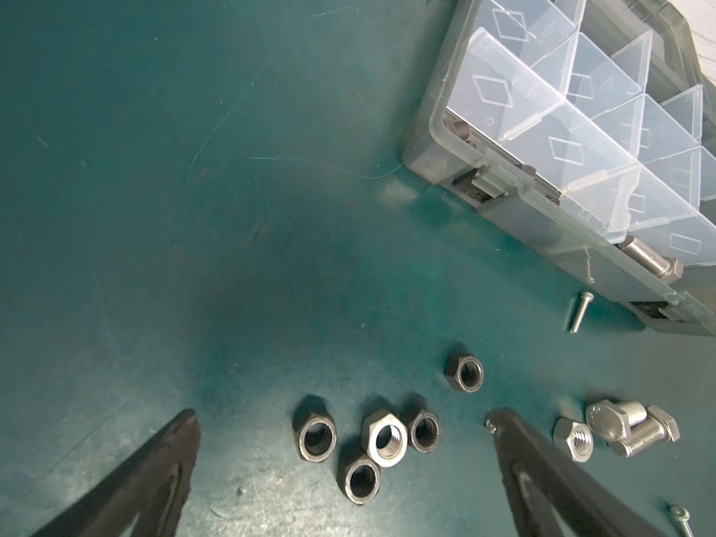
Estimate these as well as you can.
Between point (304, 458) and point (534, 112), the one that lies farther from the camera is point (534, 112).
A string stretched from the containers at (594, 135) to point (304, 458) would measure 26.0 cm.
Comparing point (159, 236) and point (89, 513), the smaller distance from the camera belongs to point (89, 513).
distance from point (89, 513) to point (675, 518) is roughly 40.4 cm
In camera coordinates, the containers at (594, 135) has a depth of 20.8 cm.
In camera coordinates, point (503, 467) has a depth of 9.4 cm.
Point (675, 518) has a depth from the camera of 26.6 cm.
Point (441, 104) lies at roughly 17.2 cm from the camera.
